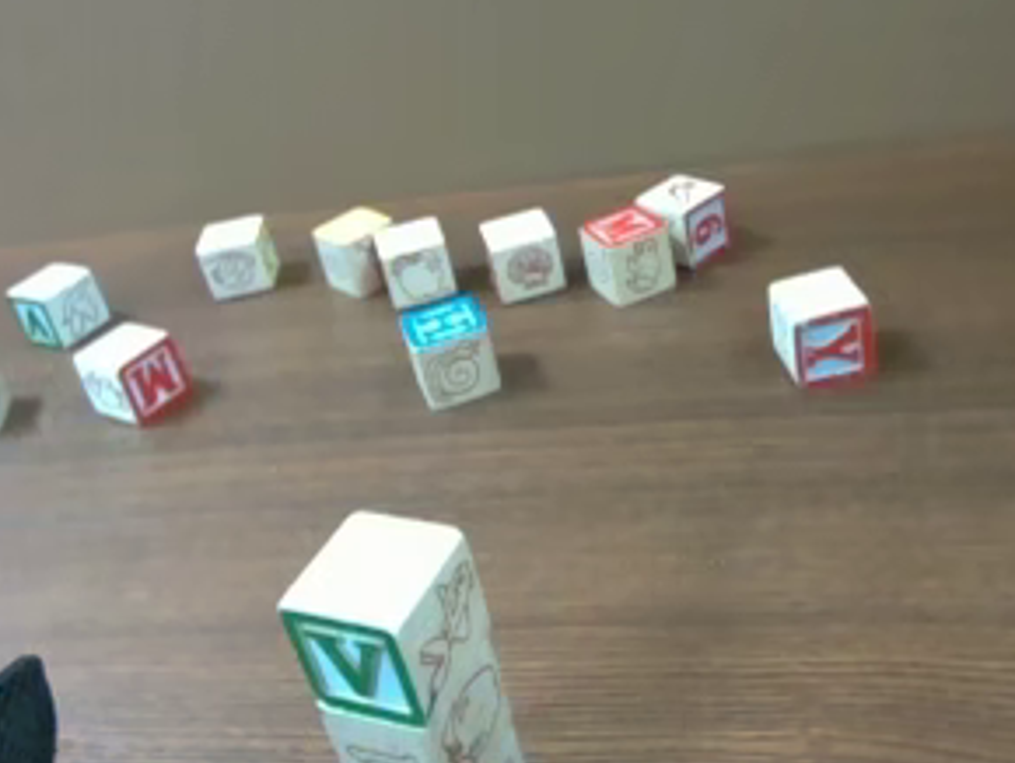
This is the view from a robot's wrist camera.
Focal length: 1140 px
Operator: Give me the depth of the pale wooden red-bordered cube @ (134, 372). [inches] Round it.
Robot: 19
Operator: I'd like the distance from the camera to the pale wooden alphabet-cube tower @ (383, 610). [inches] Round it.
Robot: 9
